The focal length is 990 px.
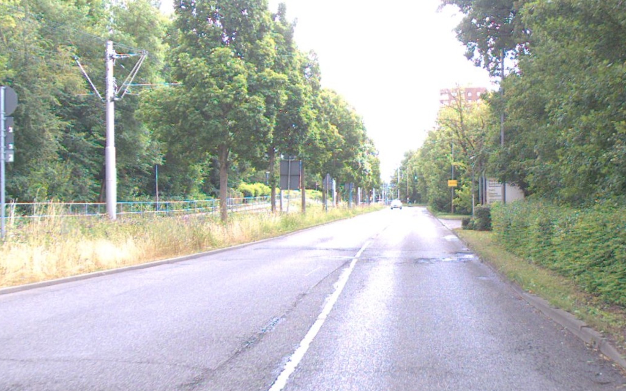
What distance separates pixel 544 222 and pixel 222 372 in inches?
469

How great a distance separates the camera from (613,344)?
9904 mm

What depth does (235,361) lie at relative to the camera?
9620 mm

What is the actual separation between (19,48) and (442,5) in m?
31.1

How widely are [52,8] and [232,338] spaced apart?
5782 centimetres

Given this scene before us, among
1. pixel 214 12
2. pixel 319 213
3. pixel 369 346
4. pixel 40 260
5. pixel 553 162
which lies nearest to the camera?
pixel 369 346

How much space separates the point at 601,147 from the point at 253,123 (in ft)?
72.5

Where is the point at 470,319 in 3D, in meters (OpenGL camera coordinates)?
(2.08, -1.57, -12.93)

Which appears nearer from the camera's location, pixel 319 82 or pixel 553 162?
pixel 553 162

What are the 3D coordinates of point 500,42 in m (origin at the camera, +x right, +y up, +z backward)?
(5.59, 4.35, -29.01)

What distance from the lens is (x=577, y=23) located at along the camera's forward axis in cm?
1484

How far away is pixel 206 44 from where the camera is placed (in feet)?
123

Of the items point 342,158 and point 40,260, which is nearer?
point 40,260

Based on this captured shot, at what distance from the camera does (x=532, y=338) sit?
440 inches

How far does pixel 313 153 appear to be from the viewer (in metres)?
62.8

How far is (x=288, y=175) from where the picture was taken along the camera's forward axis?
5561 cm

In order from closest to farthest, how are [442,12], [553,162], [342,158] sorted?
[553,162], [442,12], [342,158]

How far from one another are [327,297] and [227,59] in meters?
21.8

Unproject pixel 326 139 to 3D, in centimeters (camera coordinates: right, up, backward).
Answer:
(86, 342, -6314)

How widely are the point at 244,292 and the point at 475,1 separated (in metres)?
14.6

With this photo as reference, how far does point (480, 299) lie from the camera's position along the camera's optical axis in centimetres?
1570

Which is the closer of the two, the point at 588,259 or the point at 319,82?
the point at 588,259

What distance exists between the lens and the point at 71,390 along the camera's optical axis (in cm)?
824
